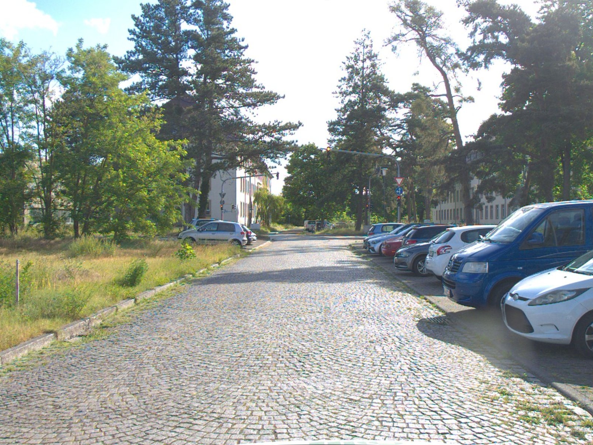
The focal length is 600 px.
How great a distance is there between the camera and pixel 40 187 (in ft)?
95.9

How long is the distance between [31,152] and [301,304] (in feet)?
93.0

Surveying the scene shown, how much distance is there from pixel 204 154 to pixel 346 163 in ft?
93.4

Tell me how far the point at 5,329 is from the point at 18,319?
1.68ft

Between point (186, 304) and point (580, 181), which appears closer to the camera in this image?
point (186, 304)

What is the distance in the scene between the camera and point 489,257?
963 cm

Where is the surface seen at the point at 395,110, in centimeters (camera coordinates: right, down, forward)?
(1198, -1293, 7190)

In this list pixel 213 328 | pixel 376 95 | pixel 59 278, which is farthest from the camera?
pixel 376 95

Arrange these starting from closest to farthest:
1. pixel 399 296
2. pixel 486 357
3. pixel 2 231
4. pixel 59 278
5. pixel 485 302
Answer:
pixel 486 357 → pixel 485 302 → pixel 59 278 → pixel 399 296 → pixel 2 231

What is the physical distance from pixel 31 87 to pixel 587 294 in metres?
30.2

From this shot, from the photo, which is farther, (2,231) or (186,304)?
(2,231)

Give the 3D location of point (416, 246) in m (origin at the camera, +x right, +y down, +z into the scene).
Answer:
(3.62, 0.70, 17.99)

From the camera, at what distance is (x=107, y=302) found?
11.0 metres

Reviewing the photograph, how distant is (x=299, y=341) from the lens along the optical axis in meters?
7.80

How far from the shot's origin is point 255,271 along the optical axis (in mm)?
19099

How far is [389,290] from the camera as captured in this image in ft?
46.1

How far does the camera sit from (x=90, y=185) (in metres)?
32.6

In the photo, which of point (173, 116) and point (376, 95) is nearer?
point (173, 116)

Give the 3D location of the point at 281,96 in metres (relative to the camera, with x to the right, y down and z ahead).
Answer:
(-1.38, -10.93, 54.85)

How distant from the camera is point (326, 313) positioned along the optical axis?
10.3 m

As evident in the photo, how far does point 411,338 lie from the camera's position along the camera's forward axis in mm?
8245

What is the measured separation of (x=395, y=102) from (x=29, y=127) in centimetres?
4748

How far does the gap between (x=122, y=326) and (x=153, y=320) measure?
0.48 meters
